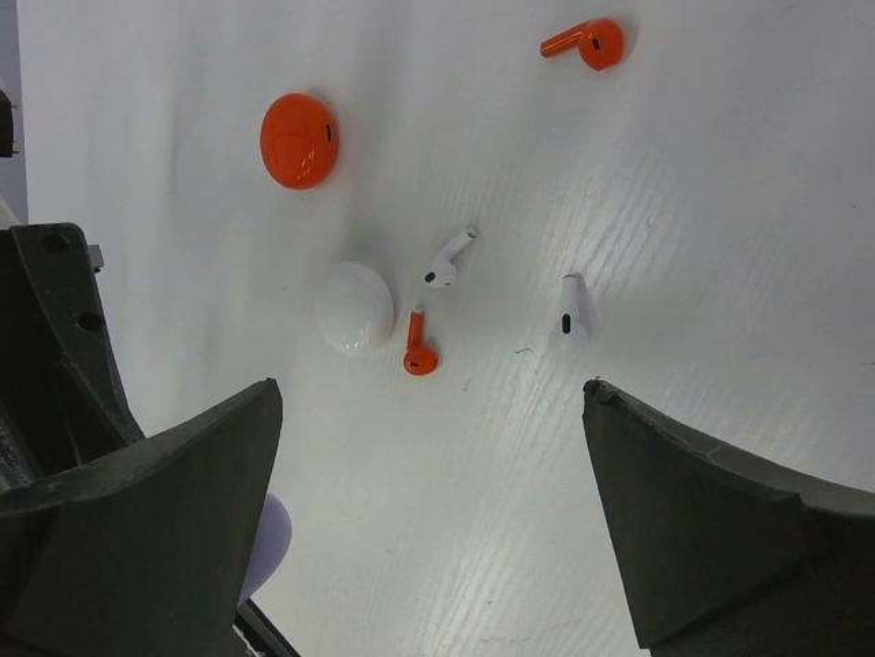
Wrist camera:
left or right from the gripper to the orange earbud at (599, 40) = right
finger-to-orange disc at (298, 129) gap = 7.2 inches
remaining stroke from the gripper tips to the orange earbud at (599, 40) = 4.4 inches
